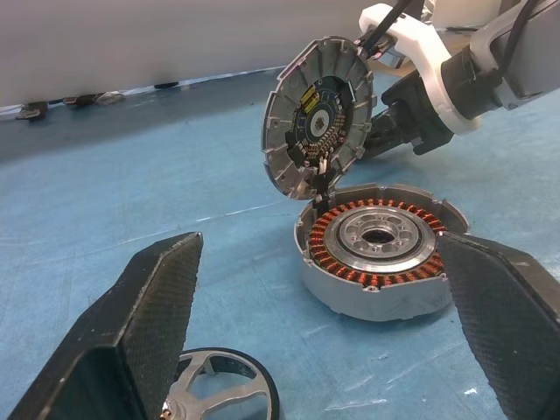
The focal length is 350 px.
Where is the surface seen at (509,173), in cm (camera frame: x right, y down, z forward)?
(18.3, -3.2, 27.3)

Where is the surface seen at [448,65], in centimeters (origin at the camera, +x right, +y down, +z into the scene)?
(11.6, -10.3, 23.6)

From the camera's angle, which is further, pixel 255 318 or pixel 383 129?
pixel 383 129

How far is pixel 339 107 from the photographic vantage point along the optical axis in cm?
21.1

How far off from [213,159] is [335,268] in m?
0.226

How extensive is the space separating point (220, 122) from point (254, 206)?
8.63 inches

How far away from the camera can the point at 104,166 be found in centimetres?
38.5

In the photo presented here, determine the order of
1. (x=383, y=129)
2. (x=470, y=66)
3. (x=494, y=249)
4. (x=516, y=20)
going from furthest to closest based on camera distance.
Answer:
1. (x=383, y=129)
2. (x=470, y=66)
3. (x=516, y=20)
4. (x=494, y=249)

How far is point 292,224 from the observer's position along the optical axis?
252 mm

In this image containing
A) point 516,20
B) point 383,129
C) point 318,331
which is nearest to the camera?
point 318,331

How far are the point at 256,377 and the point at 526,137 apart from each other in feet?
1.061

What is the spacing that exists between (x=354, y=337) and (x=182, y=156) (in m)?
0.286

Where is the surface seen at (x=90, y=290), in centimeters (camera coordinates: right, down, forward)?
(-12.2, 5.0, 22.1)

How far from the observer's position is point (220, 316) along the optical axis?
191mm

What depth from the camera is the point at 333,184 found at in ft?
0.741

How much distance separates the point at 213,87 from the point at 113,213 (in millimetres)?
406

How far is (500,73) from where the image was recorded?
21.3cm

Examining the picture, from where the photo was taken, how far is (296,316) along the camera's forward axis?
185mm

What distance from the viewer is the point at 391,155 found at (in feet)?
1.053

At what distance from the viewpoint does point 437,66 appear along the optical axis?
0.241 metres

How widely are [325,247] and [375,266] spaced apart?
31mm

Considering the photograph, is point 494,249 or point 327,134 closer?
point 494,249

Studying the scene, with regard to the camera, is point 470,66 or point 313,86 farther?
point 470,66
